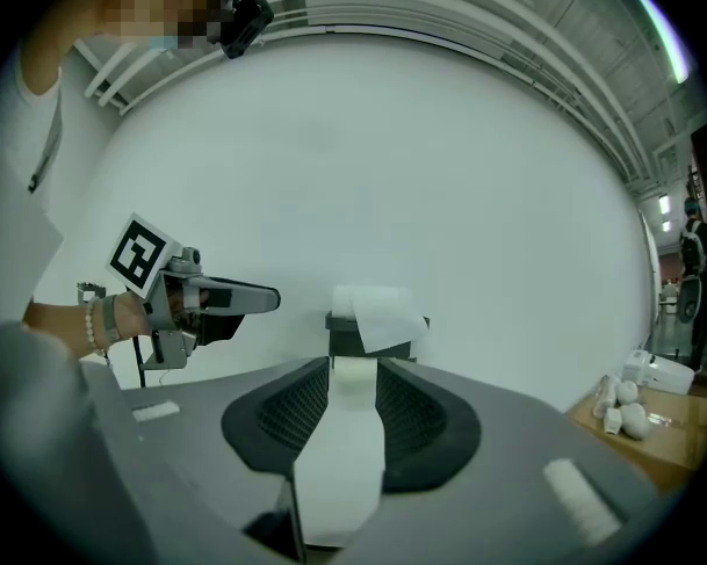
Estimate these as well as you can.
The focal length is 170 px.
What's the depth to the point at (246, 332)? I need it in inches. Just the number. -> 12.5
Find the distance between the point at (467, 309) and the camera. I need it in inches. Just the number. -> 13.4
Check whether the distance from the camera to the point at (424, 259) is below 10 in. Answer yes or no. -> no
